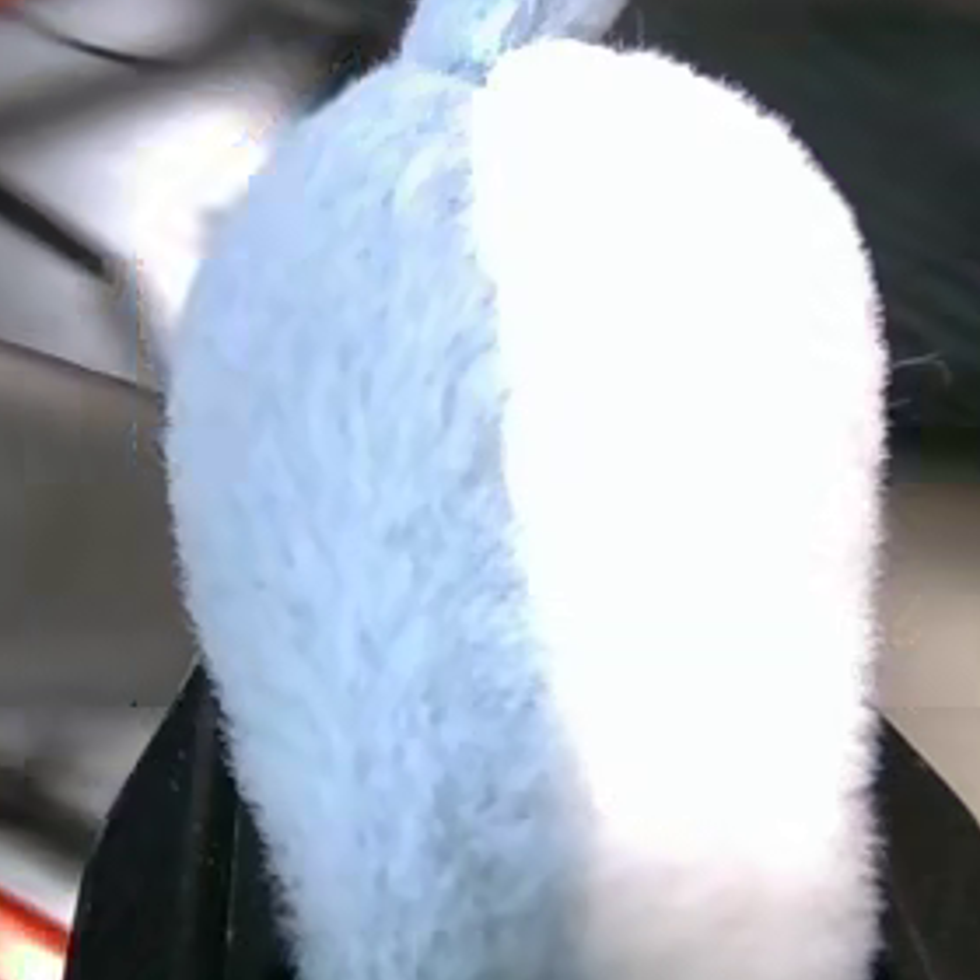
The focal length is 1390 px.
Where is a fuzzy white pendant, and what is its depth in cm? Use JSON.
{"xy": [554, 607], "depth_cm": 6.0}
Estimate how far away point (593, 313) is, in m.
0.062
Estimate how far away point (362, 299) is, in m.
0.064
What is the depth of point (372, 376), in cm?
6.4
